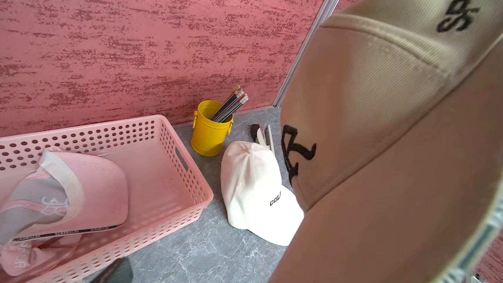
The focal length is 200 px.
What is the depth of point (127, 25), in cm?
38.6
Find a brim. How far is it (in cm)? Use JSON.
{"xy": [275, 229], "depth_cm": 45.5}
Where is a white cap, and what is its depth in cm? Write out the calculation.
Position in the image: (264, 209)
Endpoints: (226, 210), (281, 183)
Span in the image = sqrt((281 - 226)^2 + (210 - 183)^2) = 61 px
Actual span: about 13.4 cm
Depth = focal length * actual span / span in the image = 200 * 13.4 / 61 = 43.9 cm
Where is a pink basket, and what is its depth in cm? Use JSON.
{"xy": [141, 143], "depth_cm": 50.8}
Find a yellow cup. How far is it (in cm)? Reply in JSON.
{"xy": [209, 134], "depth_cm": 51.2}
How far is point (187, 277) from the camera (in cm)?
35.5
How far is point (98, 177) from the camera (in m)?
0.40
